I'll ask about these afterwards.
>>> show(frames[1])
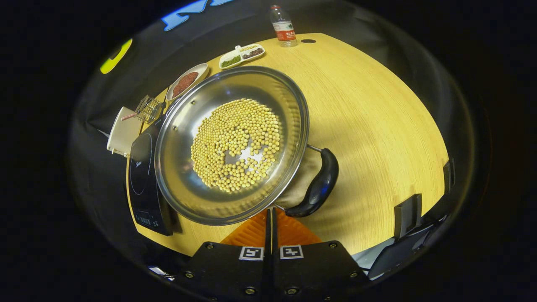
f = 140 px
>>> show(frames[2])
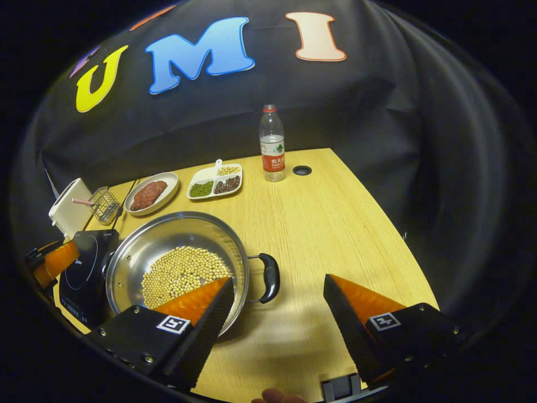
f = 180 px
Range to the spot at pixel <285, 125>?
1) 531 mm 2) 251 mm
1

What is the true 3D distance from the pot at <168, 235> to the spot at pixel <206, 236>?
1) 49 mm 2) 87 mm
2

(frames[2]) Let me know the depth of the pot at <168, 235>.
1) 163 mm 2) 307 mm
2

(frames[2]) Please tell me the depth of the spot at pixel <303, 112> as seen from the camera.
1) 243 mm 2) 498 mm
2

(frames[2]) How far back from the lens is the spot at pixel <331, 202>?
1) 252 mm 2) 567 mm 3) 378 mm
3

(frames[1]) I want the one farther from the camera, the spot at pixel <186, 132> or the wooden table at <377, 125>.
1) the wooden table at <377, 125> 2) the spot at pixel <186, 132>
2

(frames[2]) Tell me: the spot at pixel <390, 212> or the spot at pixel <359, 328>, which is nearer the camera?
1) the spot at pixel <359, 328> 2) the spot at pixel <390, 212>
1

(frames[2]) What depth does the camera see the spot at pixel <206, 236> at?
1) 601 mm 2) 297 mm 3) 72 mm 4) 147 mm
2

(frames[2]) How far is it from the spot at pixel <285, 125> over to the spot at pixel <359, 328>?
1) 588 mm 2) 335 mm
1

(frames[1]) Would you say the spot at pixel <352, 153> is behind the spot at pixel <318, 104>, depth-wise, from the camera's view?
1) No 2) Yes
1

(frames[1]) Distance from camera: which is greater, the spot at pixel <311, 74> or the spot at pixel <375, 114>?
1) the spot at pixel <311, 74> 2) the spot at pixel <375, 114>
1

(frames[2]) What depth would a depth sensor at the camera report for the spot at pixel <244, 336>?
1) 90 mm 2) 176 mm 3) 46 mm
2

